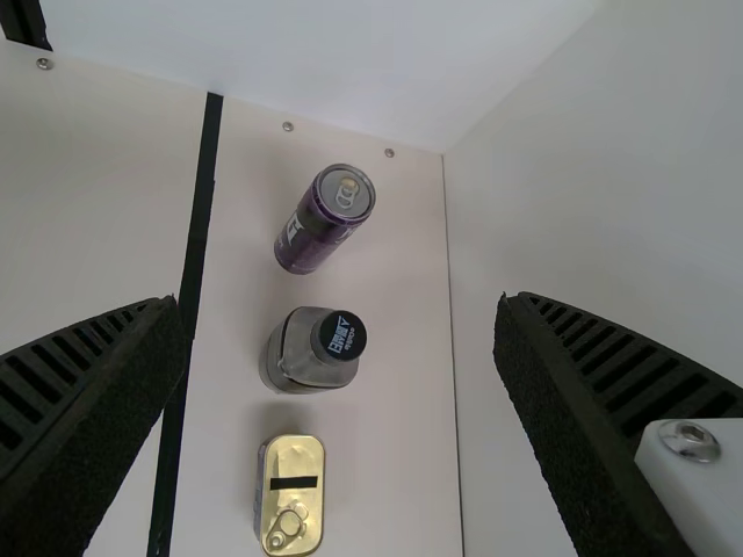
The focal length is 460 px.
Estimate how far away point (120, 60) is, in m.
0.489
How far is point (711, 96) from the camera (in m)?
0.324
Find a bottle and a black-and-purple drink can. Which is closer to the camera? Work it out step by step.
Bottle: pixel (310, 354), depth ≈ 35.0 cm
Black-and-purple drink can: pixel (339, 200), depth ≈ 38.9 cm
Compare the depths: 35.0 < 38.9
Answer: bottle
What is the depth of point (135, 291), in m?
0.439
